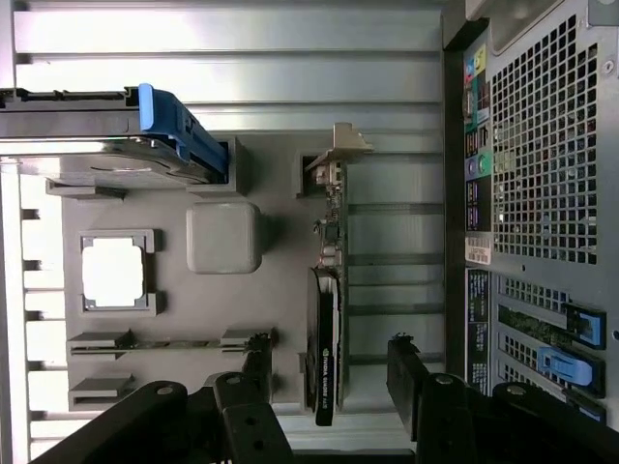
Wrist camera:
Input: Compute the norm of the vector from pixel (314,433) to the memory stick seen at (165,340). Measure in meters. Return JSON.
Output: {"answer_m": 0.139}
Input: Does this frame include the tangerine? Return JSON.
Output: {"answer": false}
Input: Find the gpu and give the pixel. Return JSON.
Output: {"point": [329, 320]}
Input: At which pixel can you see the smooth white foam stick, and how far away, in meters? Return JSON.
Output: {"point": null, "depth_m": null}
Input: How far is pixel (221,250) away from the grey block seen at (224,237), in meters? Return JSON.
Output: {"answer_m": 0.006}
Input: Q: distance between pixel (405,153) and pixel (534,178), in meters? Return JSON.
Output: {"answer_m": 0.112}
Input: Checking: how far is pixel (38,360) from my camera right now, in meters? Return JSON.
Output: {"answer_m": 0.299}
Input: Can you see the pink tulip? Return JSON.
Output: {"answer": false}
